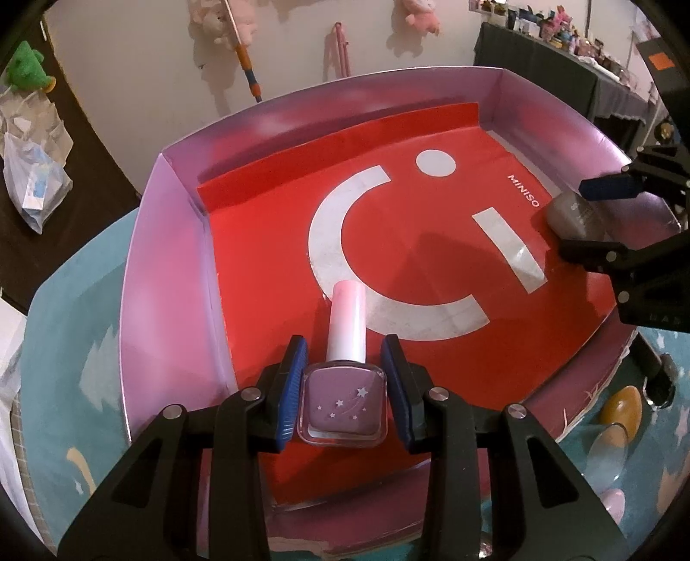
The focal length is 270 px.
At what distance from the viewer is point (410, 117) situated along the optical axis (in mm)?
185

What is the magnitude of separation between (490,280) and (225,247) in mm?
171

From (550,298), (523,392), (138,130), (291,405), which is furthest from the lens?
(138,130)

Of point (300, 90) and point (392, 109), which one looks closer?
point (300, 90)

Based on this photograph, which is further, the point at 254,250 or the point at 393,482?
the point at 254,250

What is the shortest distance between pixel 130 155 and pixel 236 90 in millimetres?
548

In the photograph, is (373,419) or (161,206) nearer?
(373,419)

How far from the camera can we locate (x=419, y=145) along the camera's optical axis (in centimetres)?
19.6

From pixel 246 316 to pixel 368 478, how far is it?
0.11 meters

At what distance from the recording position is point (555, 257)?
136 mm

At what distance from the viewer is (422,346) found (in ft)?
0.41

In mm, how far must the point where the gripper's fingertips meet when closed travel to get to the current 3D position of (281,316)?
37

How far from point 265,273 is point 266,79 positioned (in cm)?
103.2

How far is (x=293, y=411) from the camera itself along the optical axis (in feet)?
0.26

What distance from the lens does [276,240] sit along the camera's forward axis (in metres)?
0.17

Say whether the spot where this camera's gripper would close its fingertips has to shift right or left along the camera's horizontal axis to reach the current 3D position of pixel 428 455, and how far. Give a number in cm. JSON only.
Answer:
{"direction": "right", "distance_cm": 3.9}

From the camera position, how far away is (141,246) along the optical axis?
0.10m

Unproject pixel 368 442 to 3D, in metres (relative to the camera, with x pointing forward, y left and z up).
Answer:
(0.086, -0.010, -0.063)

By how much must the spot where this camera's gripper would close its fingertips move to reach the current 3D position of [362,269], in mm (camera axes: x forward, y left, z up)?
(20, -11, 38)

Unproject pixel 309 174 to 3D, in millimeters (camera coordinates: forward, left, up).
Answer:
(192, 25, 77)

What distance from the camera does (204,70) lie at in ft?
2.21

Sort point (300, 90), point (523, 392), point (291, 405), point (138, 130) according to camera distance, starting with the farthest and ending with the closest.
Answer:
point (138, 130) → point (300, 90) → point (523, 392) → point (291, 405)

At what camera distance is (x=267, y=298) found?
0.15 metres

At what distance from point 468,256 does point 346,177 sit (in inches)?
4.06

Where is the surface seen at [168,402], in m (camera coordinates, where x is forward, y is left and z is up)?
(0.077, 0.067, -0.049)

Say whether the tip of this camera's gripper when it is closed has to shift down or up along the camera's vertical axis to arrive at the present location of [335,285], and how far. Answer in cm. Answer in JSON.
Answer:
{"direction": "up", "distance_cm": 3.0}

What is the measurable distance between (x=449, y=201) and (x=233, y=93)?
105.5cm
